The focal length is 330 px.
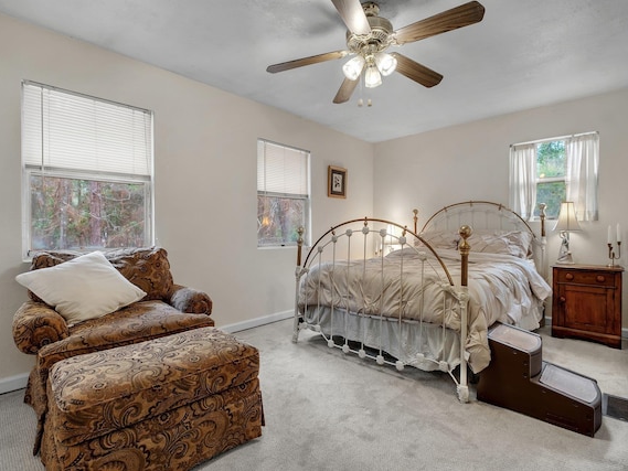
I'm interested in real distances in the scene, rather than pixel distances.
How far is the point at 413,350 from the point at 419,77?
1912 mm

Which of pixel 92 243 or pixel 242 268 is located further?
pixel 242 268

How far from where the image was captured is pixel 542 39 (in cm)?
244

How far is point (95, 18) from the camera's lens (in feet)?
7.31

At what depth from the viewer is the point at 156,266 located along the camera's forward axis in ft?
8.36

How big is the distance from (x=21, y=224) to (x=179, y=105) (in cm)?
158

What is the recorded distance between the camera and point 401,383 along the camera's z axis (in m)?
2.33

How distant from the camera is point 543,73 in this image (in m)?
2.99

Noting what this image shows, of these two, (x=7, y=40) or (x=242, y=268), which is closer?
(x=7, y=40)

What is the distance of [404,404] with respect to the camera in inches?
80.9

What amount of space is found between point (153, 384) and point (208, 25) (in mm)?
2272

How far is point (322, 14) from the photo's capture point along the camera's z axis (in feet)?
7.08

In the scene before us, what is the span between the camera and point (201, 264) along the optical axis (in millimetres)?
3217

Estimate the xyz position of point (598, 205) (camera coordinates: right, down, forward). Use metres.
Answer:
(2.93, -0.31, 3.47)

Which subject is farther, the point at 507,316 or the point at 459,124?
the point at 459,124

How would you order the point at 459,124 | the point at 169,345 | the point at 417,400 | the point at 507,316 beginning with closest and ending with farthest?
the point at 169,345 < the point at 417,400 < the point at 507,316 < the point at 459,124

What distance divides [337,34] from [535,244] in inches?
125

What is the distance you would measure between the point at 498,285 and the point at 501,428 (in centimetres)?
102

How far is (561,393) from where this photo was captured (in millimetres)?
1849

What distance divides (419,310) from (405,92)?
7.33ft

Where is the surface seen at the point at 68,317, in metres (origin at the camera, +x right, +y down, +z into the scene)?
(-1.45, 0.48, 1.95)

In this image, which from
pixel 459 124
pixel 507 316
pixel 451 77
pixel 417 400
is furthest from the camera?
pixel 459 124

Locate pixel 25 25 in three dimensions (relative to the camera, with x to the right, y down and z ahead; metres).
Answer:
(-2.00, -1.45, 2.28)
